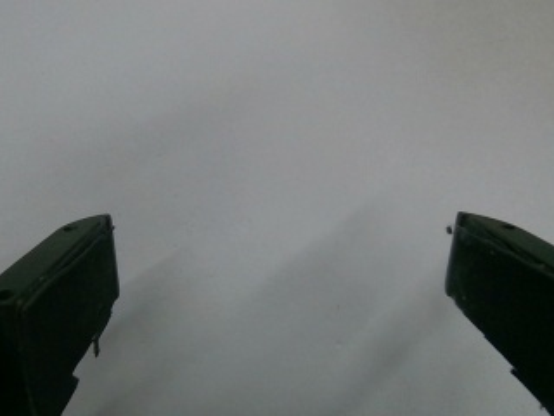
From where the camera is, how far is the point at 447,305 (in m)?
0.124

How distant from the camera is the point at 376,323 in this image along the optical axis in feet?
0.386

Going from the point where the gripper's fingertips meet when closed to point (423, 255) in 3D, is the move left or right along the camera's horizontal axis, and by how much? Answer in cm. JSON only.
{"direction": "right", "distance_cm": 5.0}

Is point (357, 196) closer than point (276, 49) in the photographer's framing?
Yes

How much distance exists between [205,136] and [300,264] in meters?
0.061

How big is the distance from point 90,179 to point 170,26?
3.43 inches

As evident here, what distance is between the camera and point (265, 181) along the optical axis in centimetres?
13.7

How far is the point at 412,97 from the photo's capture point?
0.548 feet

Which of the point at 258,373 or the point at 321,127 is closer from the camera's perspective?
the point at 258,373

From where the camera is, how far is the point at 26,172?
125mm

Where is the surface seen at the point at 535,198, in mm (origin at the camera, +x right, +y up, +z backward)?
(96, 4, -149)

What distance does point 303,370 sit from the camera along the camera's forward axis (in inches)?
4.26

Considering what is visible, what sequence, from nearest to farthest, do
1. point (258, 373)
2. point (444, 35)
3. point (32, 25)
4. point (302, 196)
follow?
point (258, 373) < point (302, 196) < point (32, 25) < point (444, 35)

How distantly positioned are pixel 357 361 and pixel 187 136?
0.097 meters

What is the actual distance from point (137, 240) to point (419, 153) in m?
0.111

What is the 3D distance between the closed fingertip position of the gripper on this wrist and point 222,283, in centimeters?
2.3

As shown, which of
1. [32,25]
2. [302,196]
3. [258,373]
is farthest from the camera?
[32,25]

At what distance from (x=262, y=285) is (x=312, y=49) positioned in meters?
0.114

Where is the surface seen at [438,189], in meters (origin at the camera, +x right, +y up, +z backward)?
(0.060, 0.007, -0.145)

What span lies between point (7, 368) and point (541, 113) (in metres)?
0.205

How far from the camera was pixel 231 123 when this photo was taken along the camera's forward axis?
0.147m

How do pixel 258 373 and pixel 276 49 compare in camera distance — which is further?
pixel 276 49

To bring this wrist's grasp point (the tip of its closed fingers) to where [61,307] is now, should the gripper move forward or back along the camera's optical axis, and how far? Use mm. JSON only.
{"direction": "back", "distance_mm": 49}

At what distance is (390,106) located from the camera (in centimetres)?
16.3

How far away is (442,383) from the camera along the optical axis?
0.112m

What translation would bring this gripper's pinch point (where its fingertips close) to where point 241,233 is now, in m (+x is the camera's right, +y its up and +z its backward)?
(-0.011, -0.001, -0.012)

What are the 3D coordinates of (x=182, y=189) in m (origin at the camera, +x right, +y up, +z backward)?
(-0.034, 0.006, -0.131)
